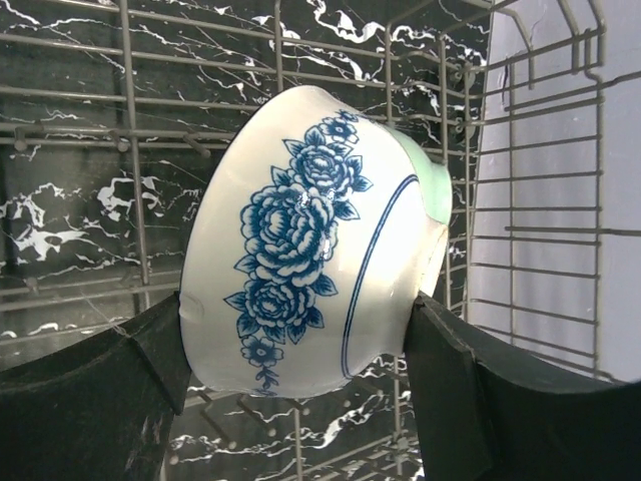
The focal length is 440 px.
- Find the depth of pixel (83, 90). I need it in cm. Say it as you would aloud.
- twenty-nine centimetres
- Find the depth of pixel (315, 357). I need it in cm. Say it as you would aloud.
- thirteen centimetres
- Find the depth of pixel (95, 396). I need it in cm. Say it as you would aloud.
- seven centimetres
- Find the depth of pixel (300, 118). I need it in cm. Say it as you would aloud.
- thirteen centimetres
- Find the depth of pixel (390, 101). I need it in cm. Say it as you would aloud.
- forty-three centimetres
- Find the depth of pixel (555, 185). I need it in cm. Say it as you would aloud.
- forty centimetres
- Give me the range from the camera to pixel (55, 393). I need it in cm. Say it as you would aloud.
- six centimetres
- How much distance lies between pixel (300, 118) and pixel (390, 101), point to point (cm)? Say it as you would aloud.
- thirty-two centimetres
